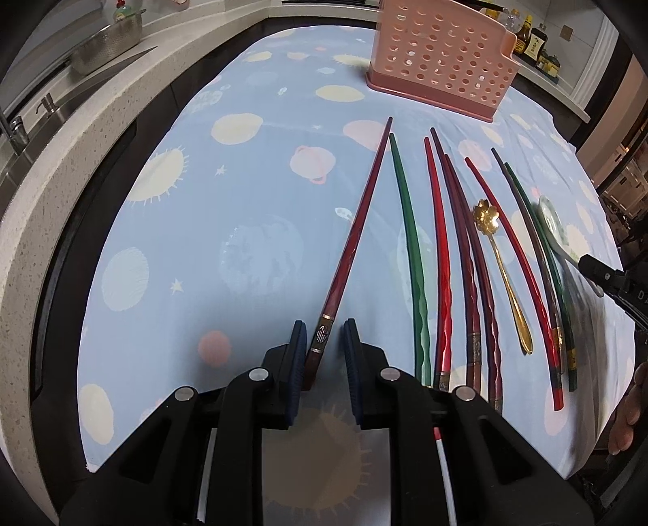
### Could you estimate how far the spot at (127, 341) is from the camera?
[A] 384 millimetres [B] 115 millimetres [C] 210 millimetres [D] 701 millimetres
B

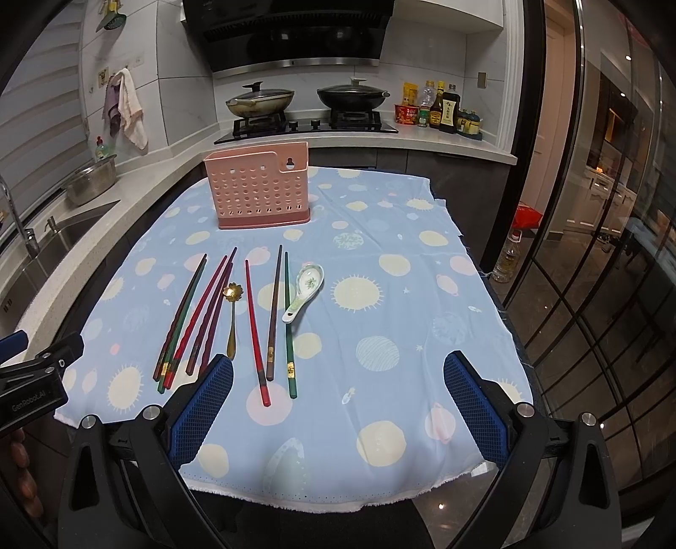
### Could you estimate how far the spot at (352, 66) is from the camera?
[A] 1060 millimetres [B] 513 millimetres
A

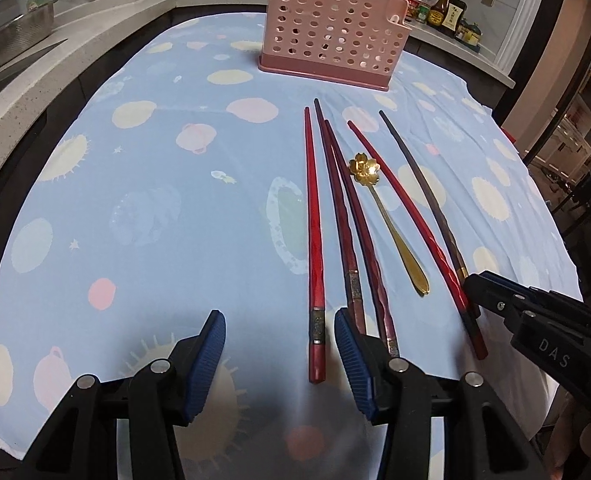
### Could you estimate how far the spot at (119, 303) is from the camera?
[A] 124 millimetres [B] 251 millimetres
A

